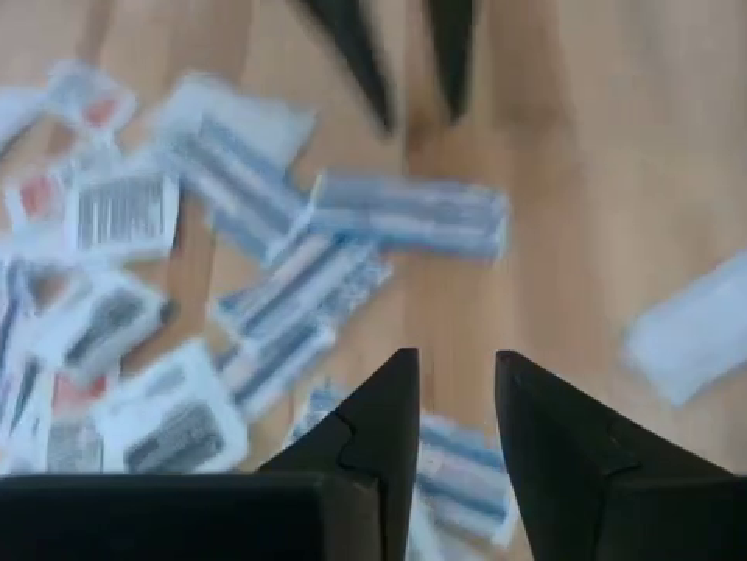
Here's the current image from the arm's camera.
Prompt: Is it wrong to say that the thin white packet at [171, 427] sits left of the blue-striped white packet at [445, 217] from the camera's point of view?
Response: No.

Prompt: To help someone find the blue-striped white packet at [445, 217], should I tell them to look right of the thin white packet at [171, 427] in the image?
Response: Yes.

